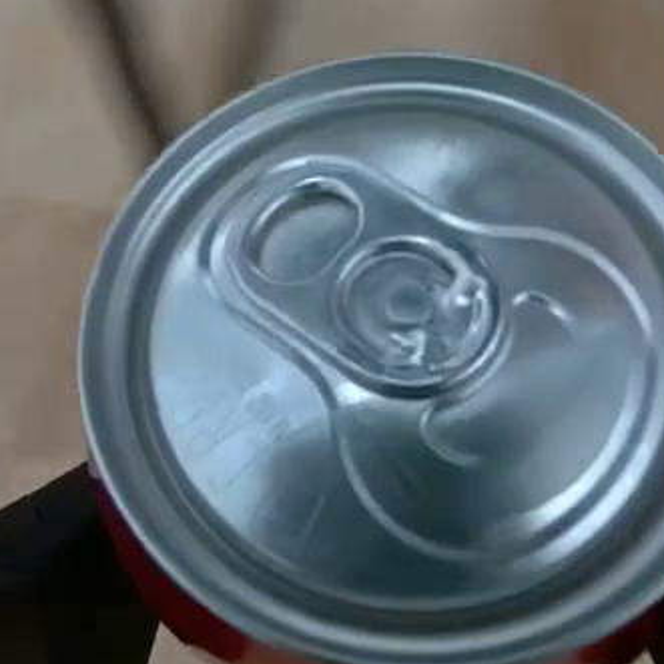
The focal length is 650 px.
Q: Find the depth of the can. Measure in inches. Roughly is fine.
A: The depth is 3 inches.
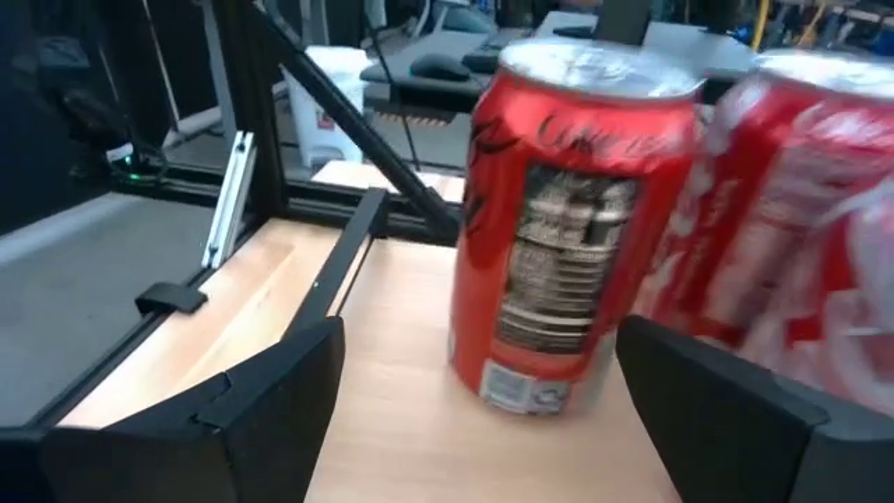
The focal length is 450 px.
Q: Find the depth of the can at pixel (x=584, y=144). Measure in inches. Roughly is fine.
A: The depth is 4 inches.
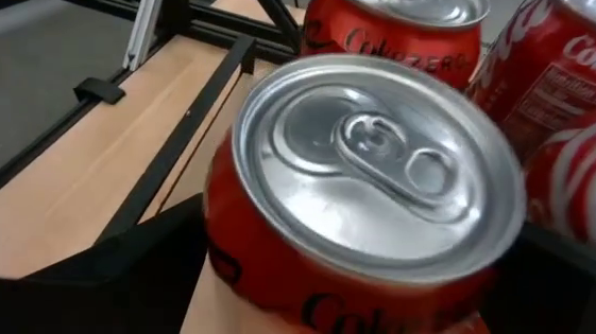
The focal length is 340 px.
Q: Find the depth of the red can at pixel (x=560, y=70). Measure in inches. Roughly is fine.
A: The depth is 5 inches.
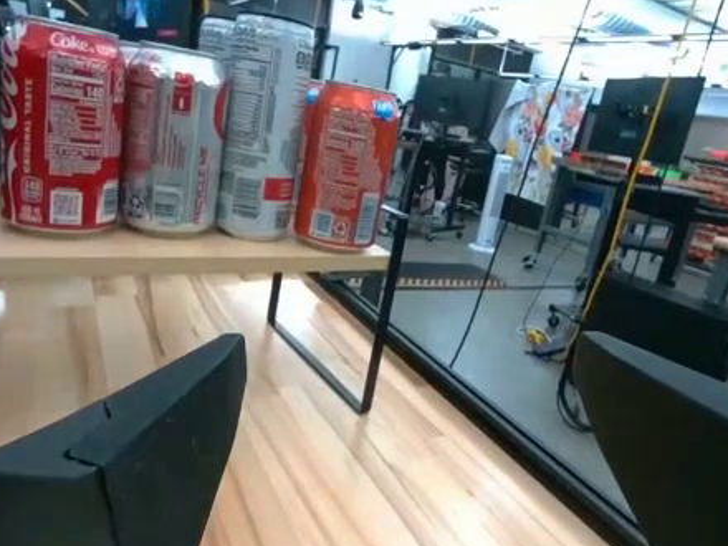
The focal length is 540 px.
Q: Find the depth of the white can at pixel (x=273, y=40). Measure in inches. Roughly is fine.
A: The depth is 14 inches.
